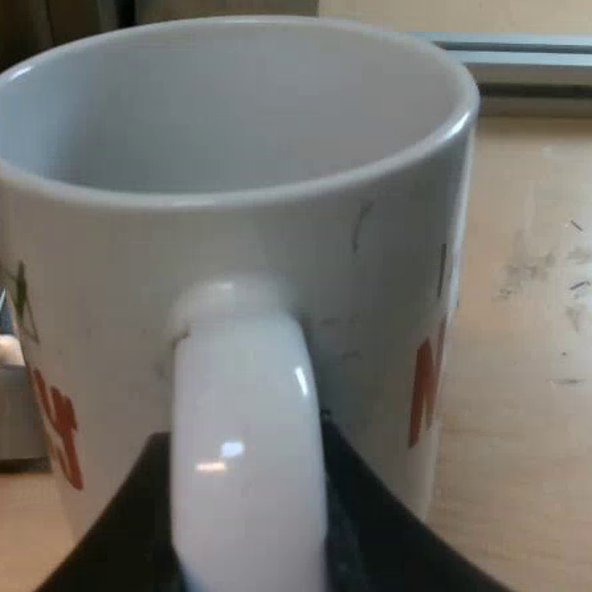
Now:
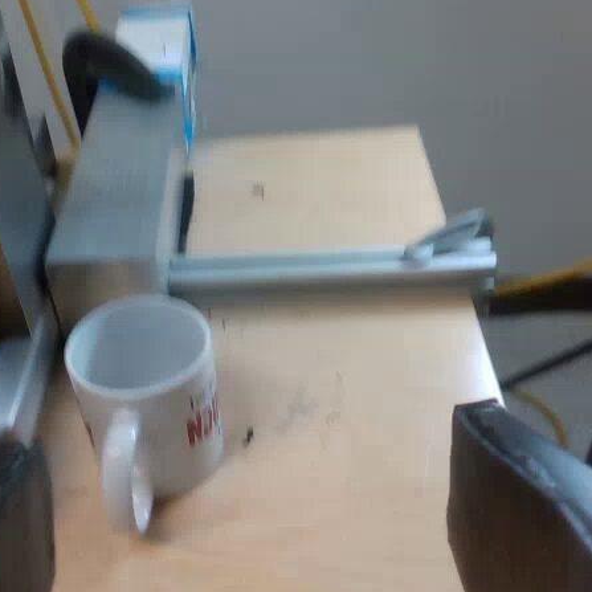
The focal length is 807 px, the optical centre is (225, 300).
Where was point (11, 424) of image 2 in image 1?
hidden
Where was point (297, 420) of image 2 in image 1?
[524, 286]
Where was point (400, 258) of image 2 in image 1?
out of view
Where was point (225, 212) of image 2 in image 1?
out of view
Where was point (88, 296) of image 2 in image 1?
hidden
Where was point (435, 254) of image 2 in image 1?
out of view
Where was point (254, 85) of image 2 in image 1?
out of view
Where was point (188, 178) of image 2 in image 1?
out of view
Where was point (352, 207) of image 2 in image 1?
[539, 5]
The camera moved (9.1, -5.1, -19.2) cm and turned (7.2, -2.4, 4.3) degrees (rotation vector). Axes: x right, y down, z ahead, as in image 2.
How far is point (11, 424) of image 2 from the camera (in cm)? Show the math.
Match in image 1: hidden, so can't triangulate
Depth by eye ≈ 46.9 cm
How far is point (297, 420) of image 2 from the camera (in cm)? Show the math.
Match in image 1: (524, 286)
Lens distortion: small
With the camera's turn undone = (524, 286) rotated by (-7.2, 2.4, -4.3) degrees = (566, 364)
Shift in x = 566 - 297 = 269 px
Pixels from centre = 566 - 225 = 341 px
Depth = (focal length * move right - pixels from centre * move ahead) / shift = (807 * 9.1 - 341 * (-19.2)) / 269 = (7343.7 - (-6547.2)) / 269 = 13890.9 / 269 = 51.6 cm
